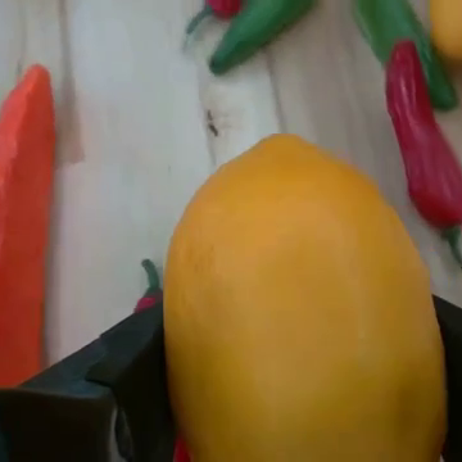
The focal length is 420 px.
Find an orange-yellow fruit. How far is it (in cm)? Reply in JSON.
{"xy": [300, 308], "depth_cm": 7.4}
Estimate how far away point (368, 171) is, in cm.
13.1
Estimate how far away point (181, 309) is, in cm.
8.2
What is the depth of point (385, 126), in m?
0.133
